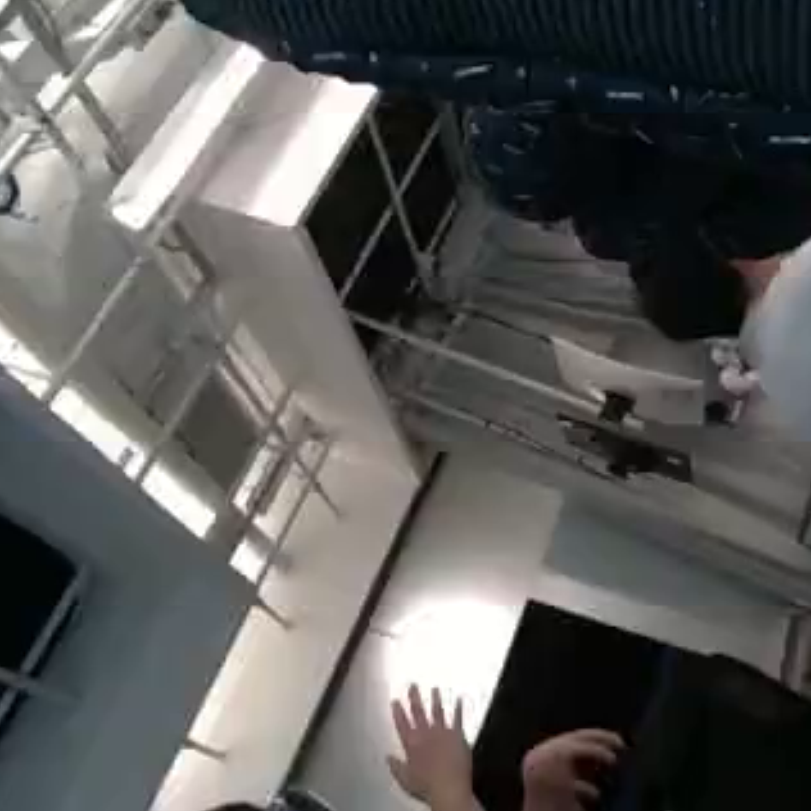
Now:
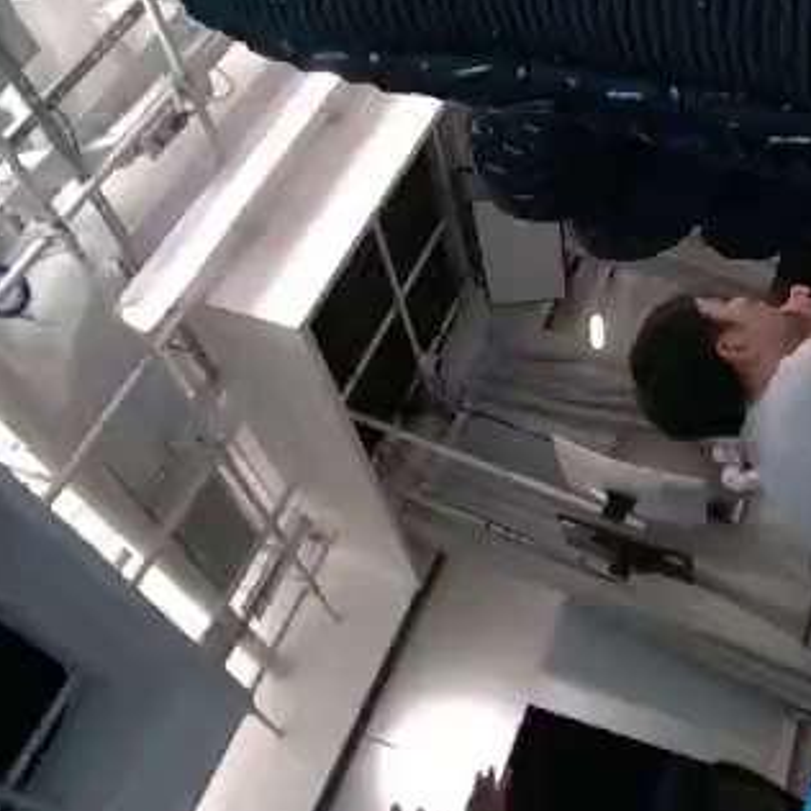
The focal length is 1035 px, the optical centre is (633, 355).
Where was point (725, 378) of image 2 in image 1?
[725, 278]
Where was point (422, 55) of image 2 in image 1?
on the gripper
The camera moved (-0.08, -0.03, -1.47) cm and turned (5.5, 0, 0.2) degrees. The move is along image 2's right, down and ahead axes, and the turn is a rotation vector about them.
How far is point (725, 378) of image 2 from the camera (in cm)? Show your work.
Match in image 1: (725, 278)
Lens distortion: small
Without the rotation = (725, 278) rotated by (-5.5, 0, -0.2) degrees = (725, 377)
Shift in y = 377 - 378 = -1 px, too small to triangulate
Estimated depth ≈ 122.5 cm
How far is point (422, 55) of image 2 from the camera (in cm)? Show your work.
Match in image 1: it moves with the camera, so can't triangulate
Estimated depth ≈ 8.2 cm
